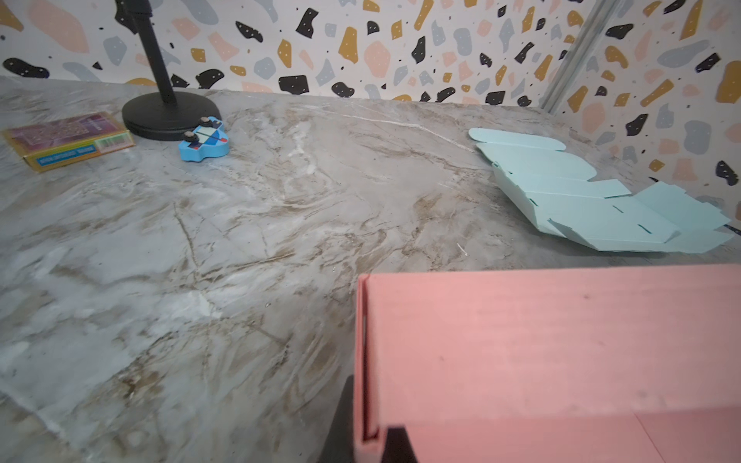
Query: How many inches is the blue toy from the camera along each axis? The axes are x forward, y left, z up; give signed x, y, z.
Result: (12.3, 7.6, 4.5)
